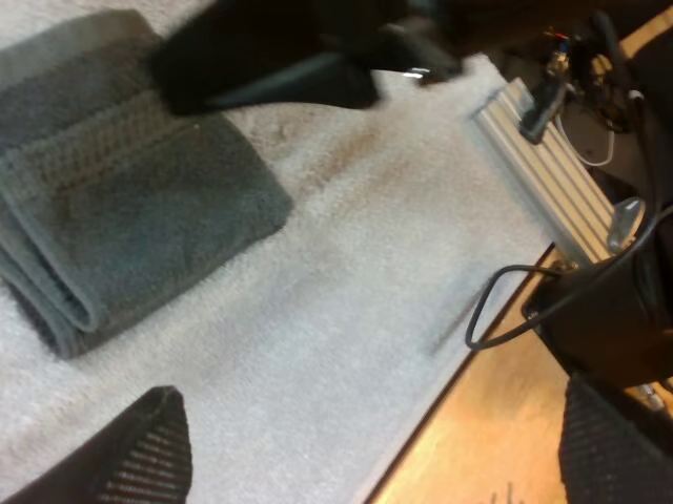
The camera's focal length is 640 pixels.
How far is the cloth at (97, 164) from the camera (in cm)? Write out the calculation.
Physical size ≈ 15.1 cm
Edge pixels: (18, 44), (181, 291)
Apparent size = √((181 − 18)² + (291 − 44)²) = 296 px
Depth = focal length × physical size ÷ apparent size = 640 × 15.1 ÷ 296 = 32.6 cm
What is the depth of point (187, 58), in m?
0.214
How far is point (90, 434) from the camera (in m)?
0.284
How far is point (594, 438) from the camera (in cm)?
9.0
